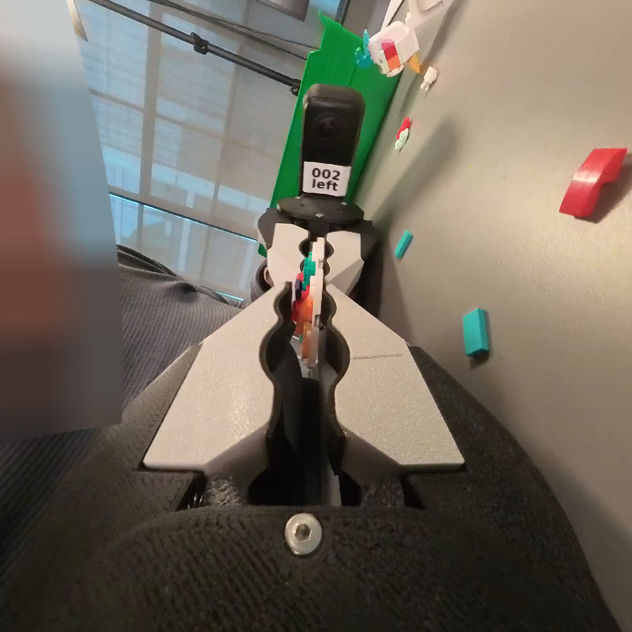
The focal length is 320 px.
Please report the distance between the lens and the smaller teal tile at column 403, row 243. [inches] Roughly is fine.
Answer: The camera is separated from the smaller teal tile at column 403, row 243 by 8 inches.
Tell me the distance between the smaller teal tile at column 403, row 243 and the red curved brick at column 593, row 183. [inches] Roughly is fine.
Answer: Taking depth into account, the smaller teal tile at column 403, row 243 and the red curved brick at column 593, row 183 are 5 inches apart.
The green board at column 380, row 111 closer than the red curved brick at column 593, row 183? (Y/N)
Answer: N
